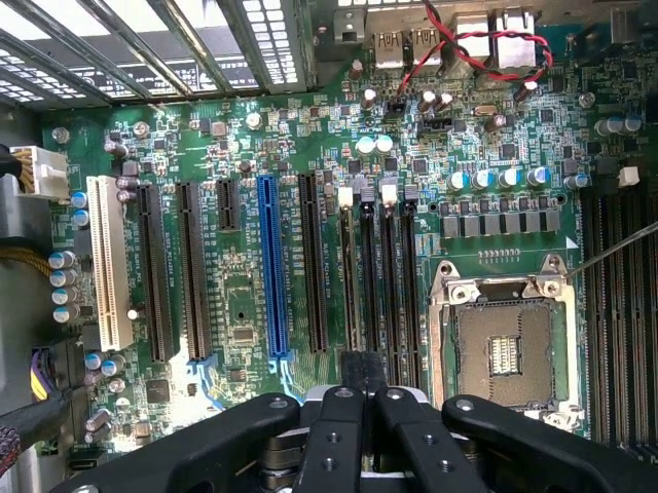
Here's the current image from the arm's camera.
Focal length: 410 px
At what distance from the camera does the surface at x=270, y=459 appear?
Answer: 100 millimetres
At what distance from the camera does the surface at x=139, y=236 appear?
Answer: 204 millimetres
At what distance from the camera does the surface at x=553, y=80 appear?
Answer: 207 millimetres
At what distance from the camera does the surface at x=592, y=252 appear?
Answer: 206 millimetres
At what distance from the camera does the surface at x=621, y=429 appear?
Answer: 212 millimetres
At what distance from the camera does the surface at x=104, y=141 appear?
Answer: 209 millimetres
